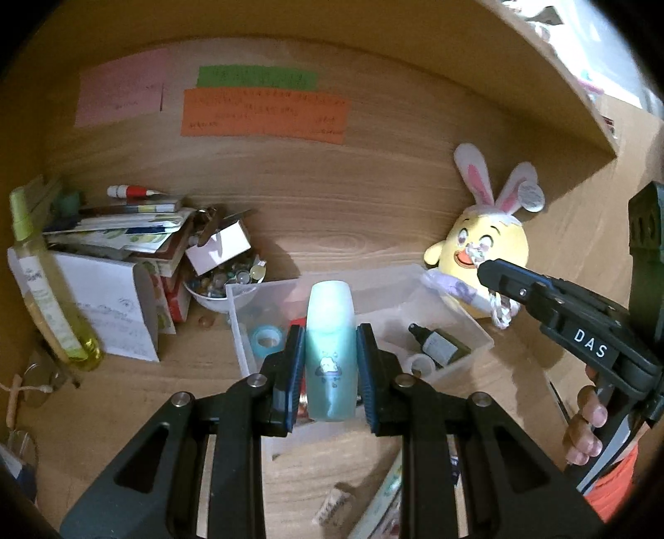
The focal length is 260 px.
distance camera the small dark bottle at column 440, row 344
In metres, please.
I'd estimate 0.271 metres.
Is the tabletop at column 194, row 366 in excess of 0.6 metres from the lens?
no
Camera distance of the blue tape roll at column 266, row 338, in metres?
The blue tape roll at column 266, row 338 sits about 0.276 metres away.
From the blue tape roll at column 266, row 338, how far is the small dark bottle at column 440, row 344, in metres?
About 0.202 metres, straight-line.
